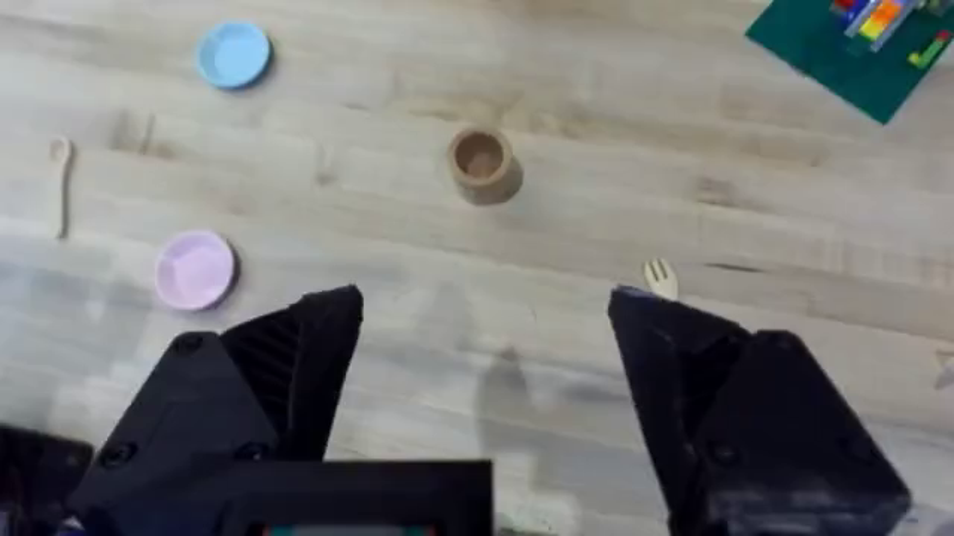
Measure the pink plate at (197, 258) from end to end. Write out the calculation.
Physical size: about 7.8 cm
Opposite edges: (195, 231), (195, 310)
Size in pixels = 310 - 231 = 79 px
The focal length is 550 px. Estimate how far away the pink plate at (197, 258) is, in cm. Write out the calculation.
Distance = focal length * physical size / size in pixels = 550 * 7.8 / 79 = 54.3 cm
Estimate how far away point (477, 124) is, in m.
0.553
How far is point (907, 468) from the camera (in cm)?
46.4
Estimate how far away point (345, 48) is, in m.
0.581
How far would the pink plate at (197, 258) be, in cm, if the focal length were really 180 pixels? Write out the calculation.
Distance = focal length * physical size / size in pixels = 180 * 7.8 / 79 = 17.8 cm
